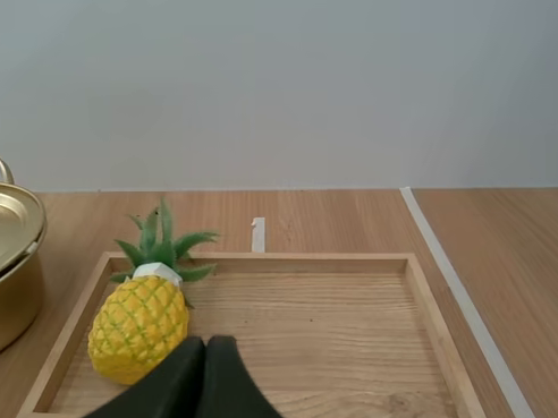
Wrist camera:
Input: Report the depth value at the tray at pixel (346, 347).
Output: Somewhere near 11.8 inches.
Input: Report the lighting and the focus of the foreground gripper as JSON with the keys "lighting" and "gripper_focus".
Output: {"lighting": "soft and even", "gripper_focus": "blurry"}
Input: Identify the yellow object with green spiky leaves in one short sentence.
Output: It is a pineapple that looks artificial, like a toy or model.
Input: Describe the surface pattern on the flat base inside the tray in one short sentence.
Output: It has a natural wood grain with fine streaks running mostly from side to side.
